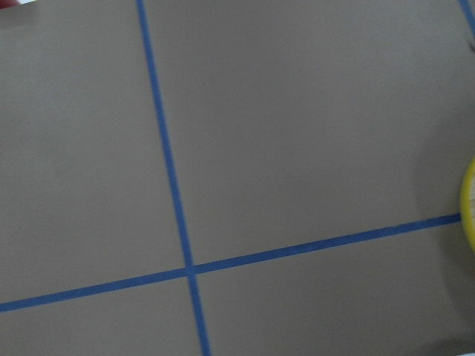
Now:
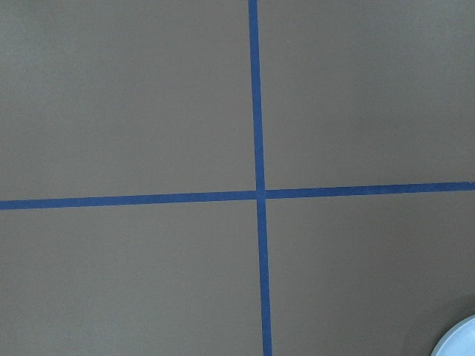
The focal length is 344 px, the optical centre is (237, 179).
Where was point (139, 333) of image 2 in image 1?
out of view
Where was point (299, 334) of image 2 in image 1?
out of view
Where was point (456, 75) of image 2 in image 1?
[431, 88]
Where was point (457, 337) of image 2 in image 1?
out of view
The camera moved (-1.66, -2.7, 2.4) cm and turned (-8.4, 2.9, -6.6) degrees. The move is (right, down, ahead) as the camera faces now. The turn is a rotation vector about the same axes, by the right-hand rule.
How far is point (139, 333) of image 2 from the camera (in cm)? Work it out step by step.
In image 1: out of view, so can't triangulate
Estimated depth: about 39.1 cm
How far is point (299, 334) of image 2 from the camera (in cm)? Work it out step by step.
In image 1: out of view, so can't triangulate
Estimated depth: about 38.8 cm
